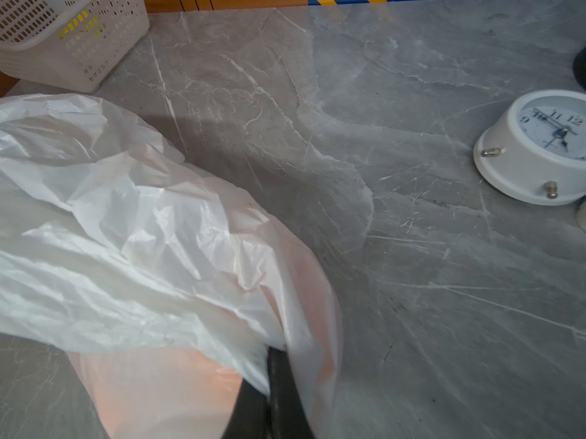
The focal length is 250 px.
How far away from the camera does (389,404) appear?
0.191 metres

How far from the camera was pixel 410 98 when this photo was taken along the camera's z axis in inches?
12.12

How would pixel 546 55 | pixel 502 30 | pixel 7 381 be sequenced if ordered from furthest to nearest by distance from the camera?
1. pixel 502 30
2. pixel 546 55
3. pixel 7 381

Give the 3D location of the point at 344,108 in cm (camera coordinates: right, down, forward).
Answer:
(6.2, -13.0, 31.3)

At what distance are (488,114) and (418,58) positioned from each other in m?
0.113

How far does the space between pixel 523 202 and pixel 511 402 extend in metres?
0.153

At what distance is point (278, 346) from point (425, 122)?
0.293 m

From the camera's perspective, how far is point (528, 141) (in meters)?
0.208

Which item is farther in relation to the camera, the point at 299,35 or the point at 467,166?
the point at 299,35

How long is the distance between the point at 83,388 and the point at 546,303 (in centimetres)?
39.2

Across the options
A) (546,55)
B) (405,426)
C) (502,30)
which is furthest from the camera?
(502,30)

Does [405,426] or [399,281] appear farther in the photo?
[399,281]

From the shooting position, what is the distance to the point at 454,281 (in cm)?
22.0

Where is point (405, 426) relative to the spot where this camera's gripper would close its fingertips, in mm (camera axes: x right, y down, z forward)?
(88, 87, 90)

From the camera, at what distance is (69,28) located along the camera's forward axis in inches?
12.53

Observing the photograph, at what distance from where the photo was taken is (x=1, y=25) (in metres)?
0.441

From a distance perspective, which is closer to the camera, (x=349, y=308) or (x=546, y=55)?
(x=349, y=308)

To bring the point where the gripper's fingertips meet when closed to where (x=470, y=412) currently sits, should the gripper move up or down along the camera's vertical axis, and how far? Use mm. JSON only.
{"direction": "down", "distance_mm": 76}

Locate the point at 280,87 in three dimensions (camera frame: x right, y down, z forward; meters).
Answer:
(-0.020, -0.175, 0.345)

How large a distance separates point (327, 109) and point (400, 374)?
270 millimetres

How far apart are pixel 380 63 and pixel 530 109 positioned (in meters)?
0.177

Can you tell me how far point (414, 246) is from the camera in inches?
9.26

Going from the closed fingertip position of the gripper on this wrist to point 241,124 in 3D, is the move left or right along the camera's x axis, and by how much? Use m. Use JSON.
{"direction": "left", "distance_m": 0.060}

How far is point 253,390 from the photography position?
0.227 ft

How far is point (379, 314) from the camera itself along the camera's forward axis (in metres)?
0.216

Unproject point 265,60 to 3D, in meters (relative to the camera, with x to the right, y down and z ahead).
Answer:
(-0.044, -0.232, 0.375)

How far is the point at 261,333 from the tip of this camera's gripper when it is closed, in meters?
0.013
